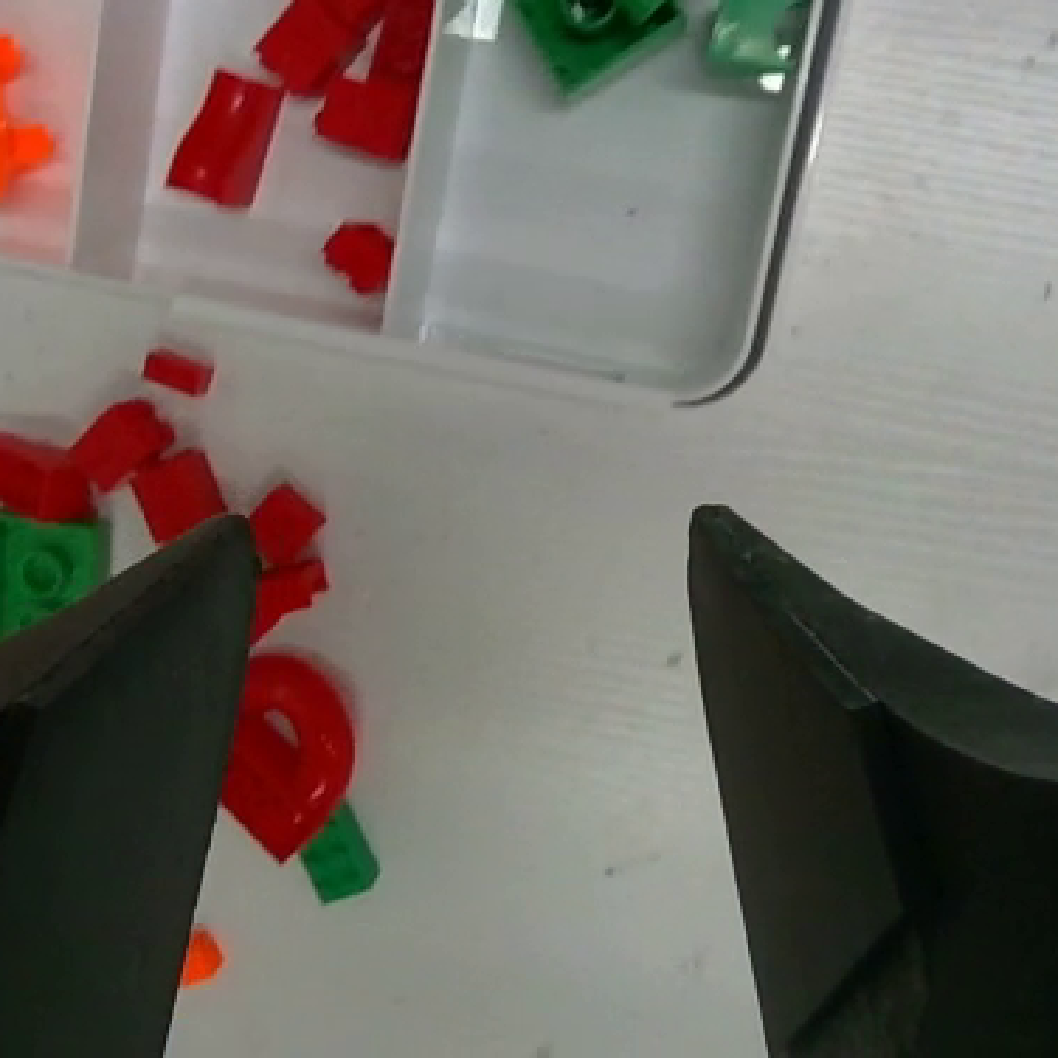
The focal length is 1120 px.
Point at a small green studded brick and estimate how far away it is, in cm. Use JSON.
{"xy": [339, 859], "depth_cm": 30.3}
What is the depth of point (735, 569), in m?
0.118
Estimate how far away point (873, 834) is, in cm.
7.3
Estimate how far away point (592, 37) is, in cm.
25.3
